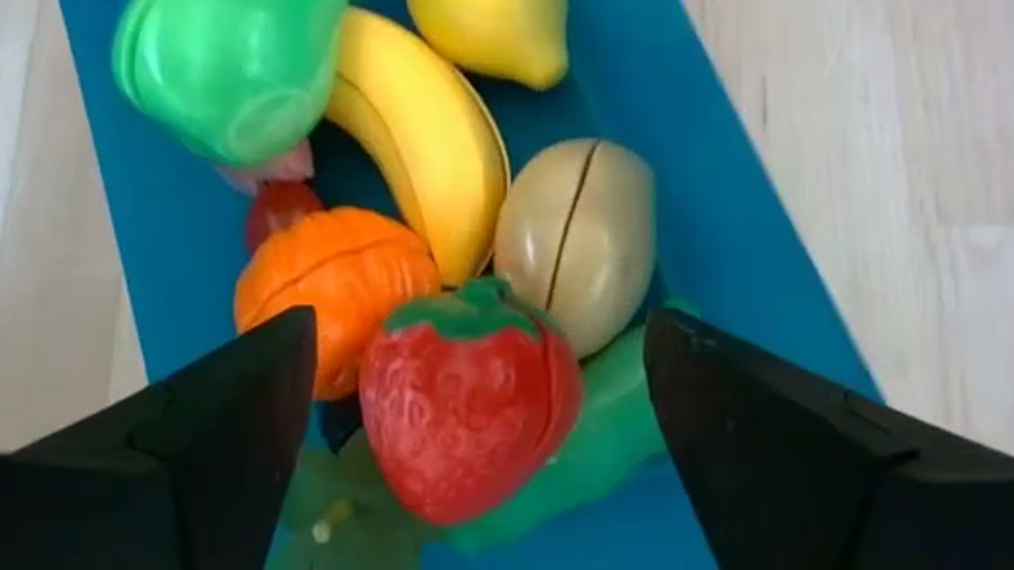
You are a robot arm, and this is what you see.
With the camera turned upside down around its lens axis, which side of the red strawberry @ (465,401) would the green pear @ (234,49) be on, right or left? right
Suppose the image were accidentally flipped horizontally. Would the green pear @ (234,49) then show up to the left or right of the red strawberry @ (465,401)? right
